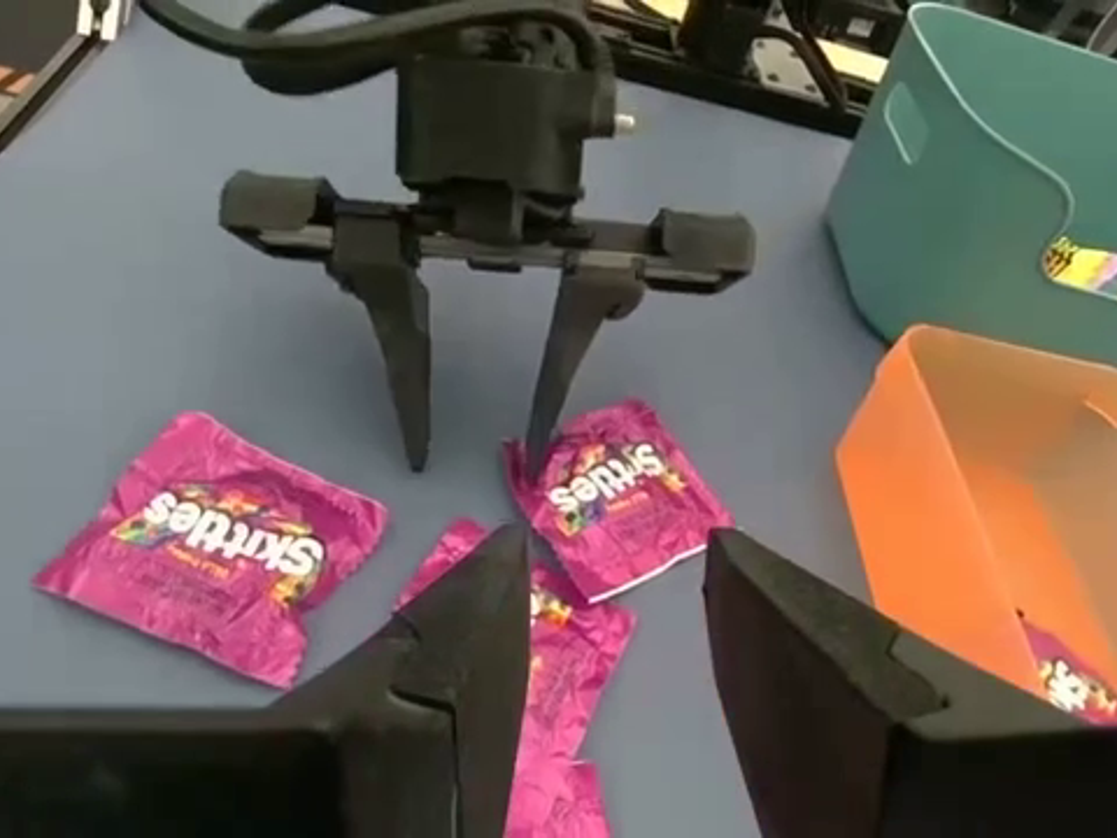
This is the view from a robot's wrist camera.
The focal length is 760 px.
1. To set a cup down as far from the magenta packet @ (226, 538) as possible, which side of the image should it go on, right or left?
right
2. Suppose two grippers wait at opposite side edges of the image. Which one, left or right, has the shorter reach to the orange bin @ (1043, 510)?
right
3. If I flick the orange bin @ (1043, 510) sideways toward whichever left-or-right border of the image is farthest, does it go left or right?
left
